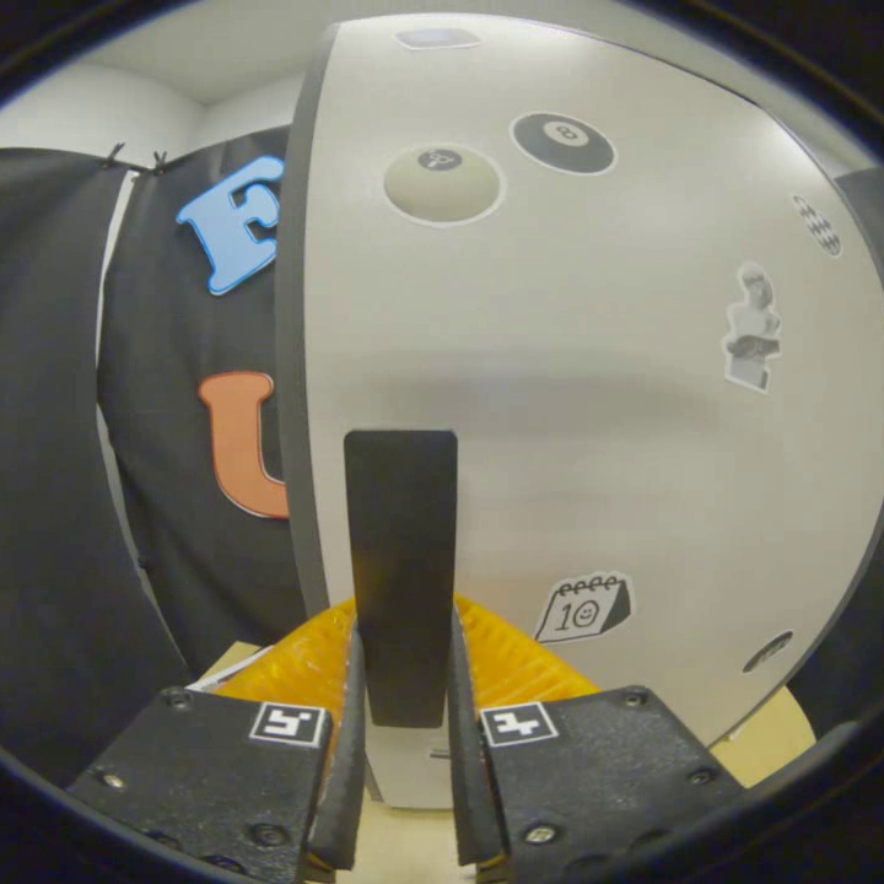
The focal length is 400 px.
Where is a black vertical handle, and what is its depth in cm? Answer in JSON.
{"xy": [398, 458], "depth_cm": 10.5}
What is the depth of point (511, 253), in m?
0.129
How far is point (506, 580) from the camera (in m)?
0.159
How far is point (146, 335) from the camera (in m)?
0.712
